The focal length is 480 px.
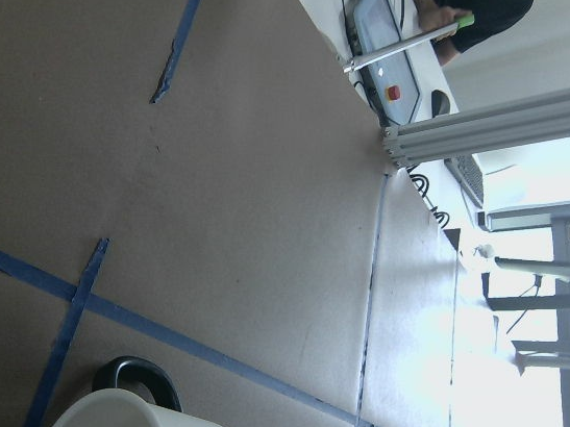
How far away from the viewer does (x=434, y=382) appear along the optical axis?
0.806m

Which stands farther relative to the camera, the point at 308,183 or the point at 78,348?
the point at 308,183

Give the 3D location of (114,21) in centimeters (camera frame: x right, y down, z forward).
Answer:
(-11.6, -13.1, 32.7)

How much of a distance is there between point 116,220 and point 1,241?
0.074 meters

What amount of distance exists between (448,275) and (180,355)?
28.26 inches

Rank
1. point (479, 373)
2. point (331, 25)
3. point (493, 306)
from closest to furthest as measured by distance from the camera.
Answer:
point (331, 25)
point (479, 373)
point (493, 306)

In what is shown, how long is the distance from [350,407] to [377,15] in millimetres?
793

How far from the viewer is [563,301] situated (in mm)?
1308

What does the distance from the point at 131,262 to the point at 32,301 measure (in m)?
0.070

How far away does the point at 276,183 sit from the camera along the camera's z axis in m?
0.473

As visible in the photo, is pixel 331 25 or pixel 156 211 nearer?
pixel 156 211

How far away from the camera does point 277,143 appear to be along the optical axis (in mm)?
483

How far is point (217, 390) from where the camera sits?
0.371m

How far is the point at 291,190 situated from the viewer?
496mm

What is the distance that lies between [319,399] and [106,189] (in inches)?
12.51

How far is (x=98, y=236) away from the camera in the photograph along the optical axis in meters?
0.297

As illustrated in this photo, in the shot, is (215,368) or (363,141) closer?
(215,368)

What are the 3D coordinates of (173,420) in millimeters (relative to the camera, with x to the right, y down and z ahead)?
(-55, 102, 236)

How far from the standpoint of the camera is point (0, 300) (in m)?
0.244

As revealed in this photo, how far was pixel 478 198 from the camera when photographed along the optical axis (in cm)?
172.7

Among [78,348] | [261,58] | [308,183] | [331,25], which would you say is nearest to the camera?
[78,348]

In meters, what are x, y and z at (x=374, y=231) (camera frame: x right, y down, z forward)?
(0.122, 0.025, 0.663)

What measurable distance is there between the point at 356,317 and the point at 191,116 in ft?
1.096
